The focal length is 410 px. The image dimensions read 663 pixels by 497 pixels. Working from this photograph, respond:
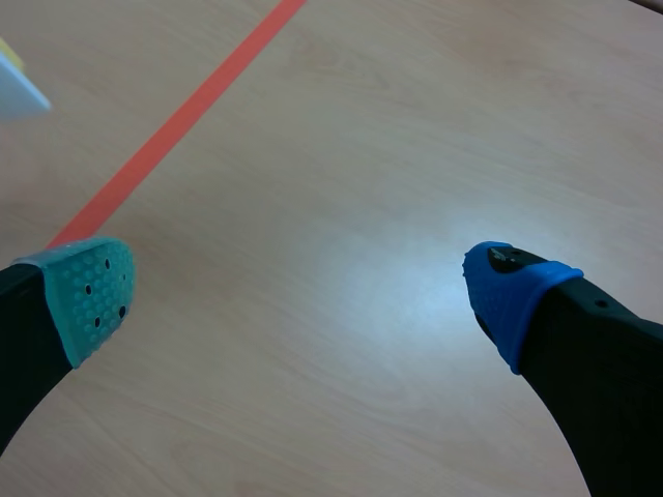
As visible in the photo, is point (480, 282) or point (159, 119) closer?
point (480, 282)

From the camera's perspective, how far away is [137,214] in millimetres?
300

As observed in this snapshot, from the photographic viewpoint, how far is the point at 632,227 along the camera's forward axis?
0.349 metres

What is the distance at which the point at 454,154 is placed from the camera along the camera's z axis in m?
0.357

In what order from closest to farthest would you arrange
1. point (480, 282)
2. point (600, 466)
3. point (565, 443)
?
point (600, 466)
point (480, 282)
point (565, 443)

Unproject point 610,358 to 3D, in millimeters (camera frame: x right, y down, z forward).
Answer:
(46, 19, 67)

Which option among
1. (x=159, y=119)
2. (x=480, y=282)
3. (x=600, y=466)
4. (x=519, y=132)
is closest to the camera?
(x=600, y=466)

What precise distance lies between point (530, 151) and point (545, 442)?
24.4cm

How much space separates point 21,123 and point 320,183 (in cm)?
24.3

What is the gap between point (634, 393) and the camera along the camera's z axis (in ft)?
0.207

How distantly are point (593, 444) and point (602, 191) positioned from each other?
0.356m

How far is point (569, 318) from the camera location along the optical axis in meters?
0.076

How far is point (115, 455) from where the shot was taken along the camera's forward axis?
238 millimetres

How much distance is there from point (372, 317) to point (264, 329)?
76 mm

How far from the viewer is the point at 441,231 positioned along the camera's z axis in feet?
1.065

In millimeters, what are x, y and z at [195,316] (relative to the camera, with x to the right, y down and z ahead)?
(-97, 48, 276)

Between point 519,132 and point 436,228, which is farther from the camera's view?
point 519,132

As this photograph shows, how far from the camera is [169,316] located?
0.274 metres

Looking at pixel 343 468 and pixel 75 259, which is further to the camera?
pixel 343 468

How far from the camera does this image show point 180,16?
0.384 meters

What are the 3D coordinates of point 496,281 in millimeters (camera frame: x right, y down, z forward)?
(37, 8, 94)

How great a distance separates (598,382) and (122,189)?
32.3 cm

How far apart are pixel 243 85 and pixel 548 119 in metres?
0.289
